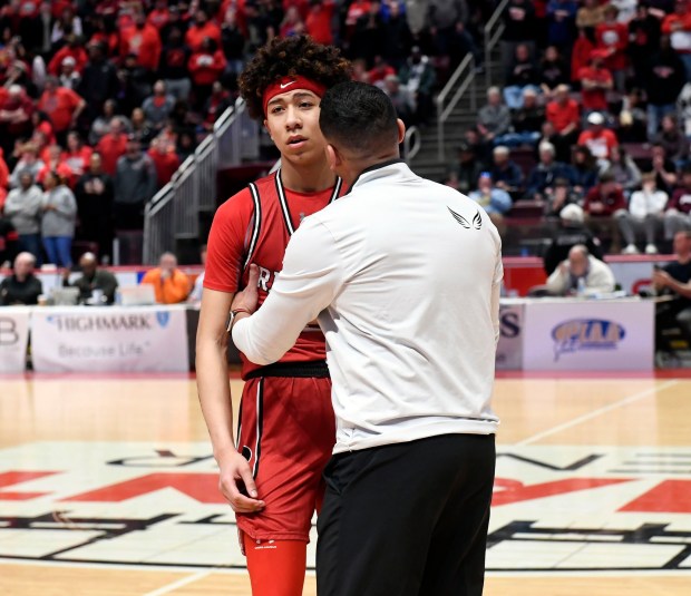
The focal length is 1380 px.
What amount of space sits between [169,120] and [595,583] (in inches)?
764

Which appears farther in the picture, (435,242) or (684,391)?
(684,391)

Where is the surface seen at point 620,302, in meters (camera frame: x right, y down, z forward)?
(3.23, 0.05, 16.19)

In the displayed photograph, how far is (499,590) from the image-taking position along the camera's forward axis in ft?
20.5

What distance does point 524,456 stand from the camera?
396 inches

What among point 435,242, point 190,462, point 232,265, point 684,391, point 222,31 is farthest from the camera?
point 222,31

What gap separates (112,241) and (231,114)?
3.05 metres

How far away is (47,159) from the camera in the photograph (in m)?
24.4

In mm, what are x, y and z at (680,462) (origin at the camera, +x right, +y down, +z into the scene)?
(2347, 1156, 9641)

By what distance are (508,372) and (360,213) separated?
13243mm

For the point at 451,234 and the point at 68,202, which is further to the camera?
the point at 68,202

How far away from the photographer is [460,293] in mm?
3246

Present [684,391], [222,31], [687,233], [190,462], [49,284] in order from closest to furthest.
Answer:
[190,462] → [684,391] → [687,233] → [49,284] → [222,31]

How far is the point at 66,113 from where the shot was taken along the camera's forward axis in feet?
85.7

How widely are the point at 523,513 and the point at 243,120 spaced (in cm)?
1677

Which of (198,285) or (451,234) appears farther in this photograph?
(198,285)

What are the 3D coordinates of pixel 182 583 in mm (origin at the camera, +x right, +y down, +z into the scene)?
(-774, 1352, 6520)

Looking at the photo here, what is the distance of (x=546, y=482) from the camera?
896cm

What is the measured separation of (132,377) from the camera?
1723 cm

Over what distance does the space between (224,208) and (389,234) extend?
0.90 metres

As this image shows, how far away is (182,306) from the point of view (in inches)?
695

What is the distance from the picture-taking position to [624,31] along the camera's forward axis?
74.7ft

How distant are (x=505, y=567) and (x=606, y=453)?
3615 millimetres
